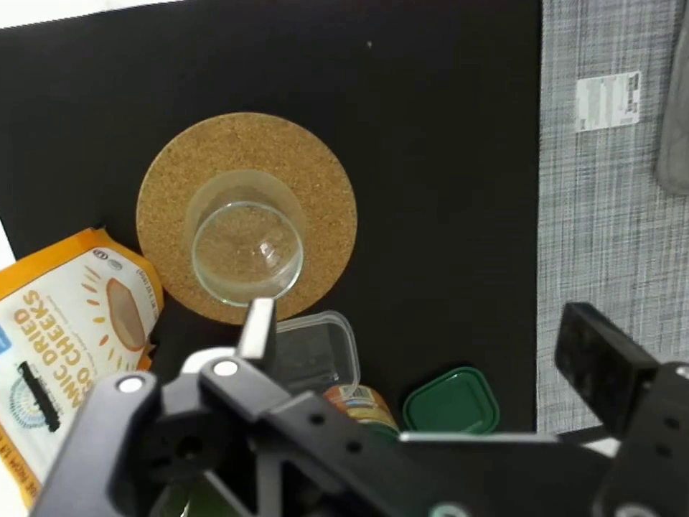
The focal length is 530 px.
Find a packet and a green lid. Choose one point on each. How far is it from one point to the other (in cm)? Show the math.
Packet: at (44, 327), depth ≈ 31.4 cm
Green lid: at (450, 406), depth ≈ 52.9 cm
Offset across the image ≈ 31.6 cm
Depth offset = 52.9 - 31.4 = 21.5 cm
Distance = √(offset across the image² + depth offset²) = √(31.6² + 21.5²) = 38.2 cm
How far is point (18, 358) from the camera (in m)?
0.29
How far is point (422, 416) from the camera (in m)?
0.53
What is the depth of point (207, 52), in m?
0.40
